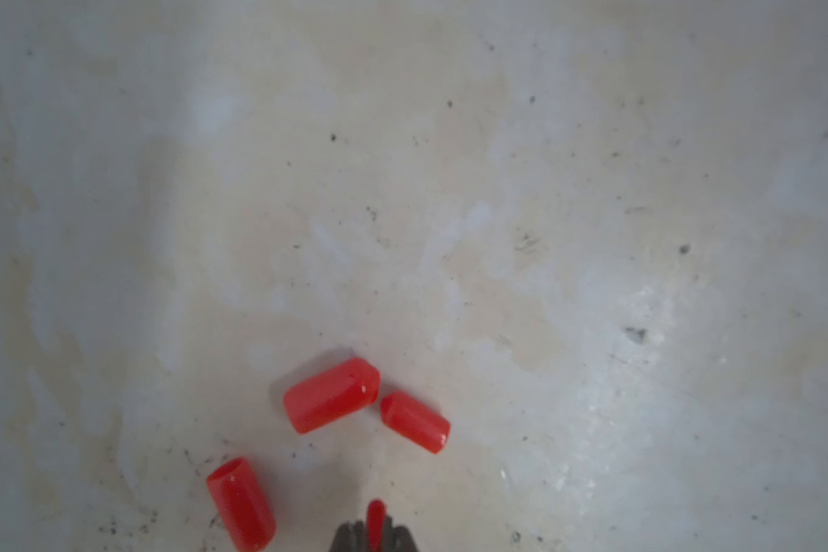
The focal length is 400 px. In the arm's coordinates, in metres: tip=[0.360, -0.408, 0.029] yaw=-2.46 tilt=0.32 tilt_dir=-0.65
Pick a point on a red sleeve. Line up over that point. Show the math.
Red sleeve: at (374, 512)
Spot straight below the gripper: (356, 530)
Error right in the image ≈ 0.004 m
Error up in the image ≈ -0.002 m
Image right, in the arm's axes = (cos(yaw), sin(yaw)) = (cos(-2.46), sin(-2.46)) = (-0.777, -0.630)
Image up, in the arm's axes = (-sin(yaw), cos(yaw)) = (0.630, -0.777)
Move = error right · image right + error up · image up = 0.004 · (-0.777, -0.630) + (-0.002) · (0.630, -0.777) = (-0.004, -0.001) m
New position = tip + move = (0.360, -0.408) + (-0.004, -0.001) = (0.356, -0.409) m
Length of the move = √((-0.004)² + (-0.001)²) = 0.004 m
Lined up to begin with (within 0.02 m)? 0.004 < 0.02, so yes
